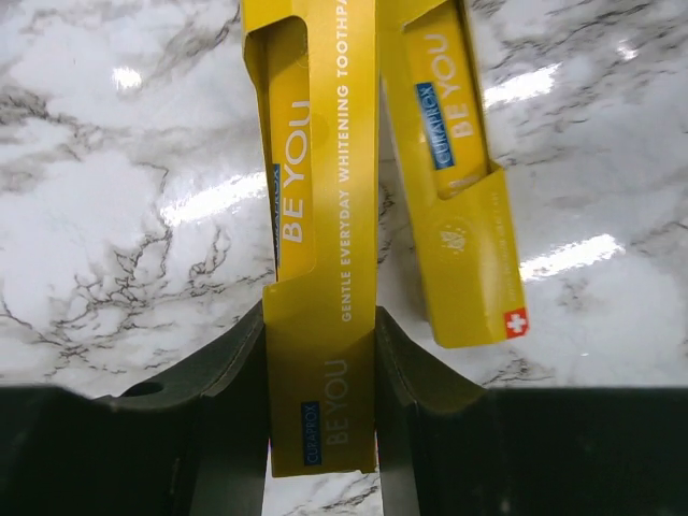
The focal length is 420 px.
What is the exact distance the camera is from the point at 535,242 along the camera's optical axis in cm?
18.6

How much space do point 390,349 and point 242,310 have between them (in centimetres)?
11.6

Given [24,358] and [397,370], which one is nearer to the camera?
[397,370]

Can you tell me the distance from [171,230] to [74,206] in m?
0.048

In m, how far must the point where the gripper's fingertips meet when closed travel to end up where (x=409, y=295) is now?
0.056

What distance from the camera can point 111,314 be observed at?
20.4cm

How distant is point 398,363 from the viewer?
0.092 meters

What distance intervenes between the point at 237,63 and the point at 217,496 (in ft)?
0.560

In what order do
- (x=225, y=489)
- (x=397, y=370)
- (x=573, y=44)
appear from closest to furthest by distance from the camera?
(x=225, y=489), (x=397, y=370), (x=573, y=44)

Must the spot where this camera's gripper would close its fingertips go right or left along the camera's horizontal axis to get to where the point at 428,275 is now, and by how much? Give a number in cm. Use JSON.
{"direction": "right", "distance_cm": 3.7}

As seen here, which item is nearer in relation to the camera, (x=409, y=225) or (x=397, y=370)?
(x=397, y=370)

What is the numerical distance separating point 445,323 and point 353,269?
2.45 inches

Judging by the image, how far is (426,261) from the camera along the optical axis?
15.6cm

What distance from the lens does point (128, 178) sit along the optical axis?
0.193 meters

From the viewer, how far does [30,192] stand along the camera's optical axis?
19.7 cm

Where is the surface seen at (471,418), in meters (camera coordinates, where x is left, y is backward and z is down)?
(-0.011, -0.038, 0.014)

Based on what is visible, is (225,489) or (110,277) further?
(110,277)

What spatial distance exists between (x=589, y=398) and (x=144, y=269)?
7.95 inches

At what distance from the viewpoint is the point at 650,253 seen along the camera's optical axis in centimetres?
18.4

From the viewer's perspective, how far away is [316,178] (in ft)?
0.348

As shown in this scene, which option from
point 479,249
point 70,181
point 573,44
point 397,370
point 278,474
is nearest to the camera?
point 397,370

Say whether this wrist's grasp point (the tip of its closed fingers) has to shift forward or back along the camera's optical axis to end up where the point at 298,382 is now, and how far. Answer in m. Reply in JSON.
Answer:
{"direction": "back", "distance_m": 0.032}

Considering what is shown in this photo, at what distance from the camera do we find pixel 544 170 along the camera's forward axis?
181 mm

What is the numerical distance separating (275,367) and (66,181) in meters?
0.158

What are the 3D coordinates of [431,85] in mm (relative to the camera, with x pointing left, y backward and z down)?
(-31, -154, -65)

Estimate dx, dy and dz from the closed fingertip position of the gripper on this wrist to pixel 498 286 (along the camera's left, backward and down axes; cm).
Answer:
(-6.2, -0.4, -1.0)

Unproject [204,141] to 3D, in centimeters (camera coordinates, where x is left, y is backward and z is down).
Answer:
(6.4, -18.8, -5.5)
